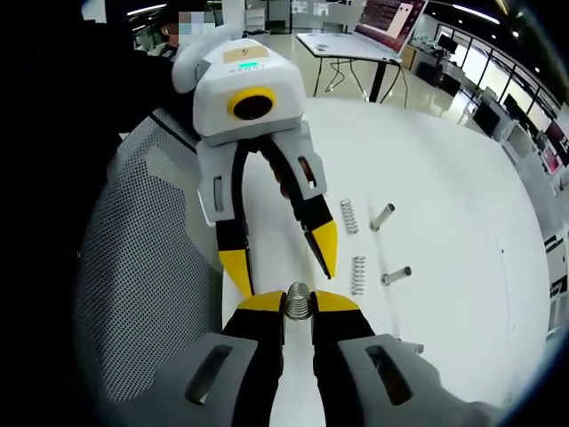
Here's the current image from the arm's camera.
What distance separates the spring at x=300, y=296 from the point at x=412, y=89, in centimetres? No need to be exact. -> 411 cm
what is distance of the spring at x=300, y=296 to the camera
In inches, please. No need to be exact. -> 5 in
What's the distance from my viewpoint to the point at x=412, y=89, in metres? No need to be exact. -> 2.52 m
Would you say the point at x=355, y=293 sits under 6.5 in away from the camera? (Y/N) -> N
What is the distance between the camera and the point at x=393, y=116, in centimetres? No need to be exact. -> 43 cm
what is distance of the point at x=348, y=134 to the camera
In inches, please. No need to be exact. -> 15 in
